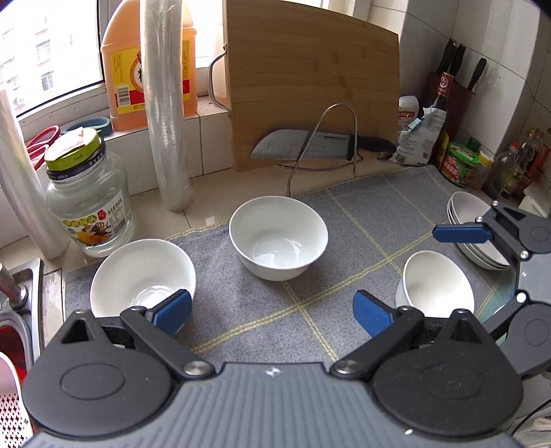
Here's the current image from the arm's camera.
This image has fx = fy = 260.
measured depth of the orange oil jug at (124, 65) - 243 millimetres.
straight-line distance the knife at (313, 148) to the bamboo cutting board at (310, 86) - 96 millimetres.
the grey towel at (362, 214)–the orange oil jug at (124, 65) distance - 415 millimetres.
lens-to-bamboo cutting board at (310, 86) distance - 333 millimetres.
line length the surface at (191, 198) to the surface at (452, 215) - 432 millimetres.
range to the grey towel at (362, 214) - 396 millimetres.
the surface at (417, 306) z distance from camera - 284 millimetres.
